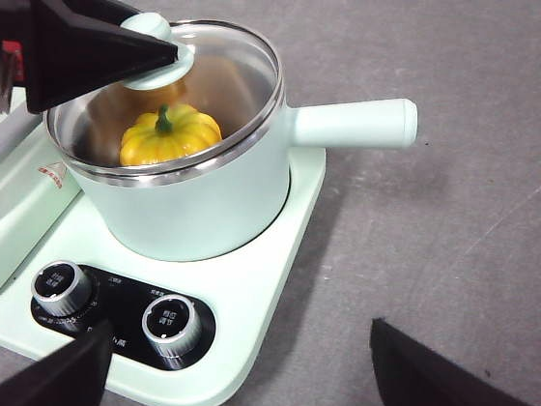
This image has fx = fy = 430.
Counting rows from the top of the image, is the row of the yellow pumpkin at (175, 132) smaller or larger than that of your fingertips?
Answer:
The row number is smaller for the yellow pumpkin at (175, 132).
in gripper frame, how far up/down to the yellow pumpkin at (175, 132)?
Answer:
It's 25 mm up in the gripper's frame.
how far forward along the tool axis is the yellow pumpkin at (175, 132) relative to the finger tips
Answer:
About 212 mm along the axis.
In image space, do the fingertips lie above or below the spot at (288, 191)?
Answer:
The fingertips appear below the spot at (288, 191) in the picture.
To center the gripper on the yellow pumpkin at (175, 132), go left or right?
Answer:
Pretty sure it's left.
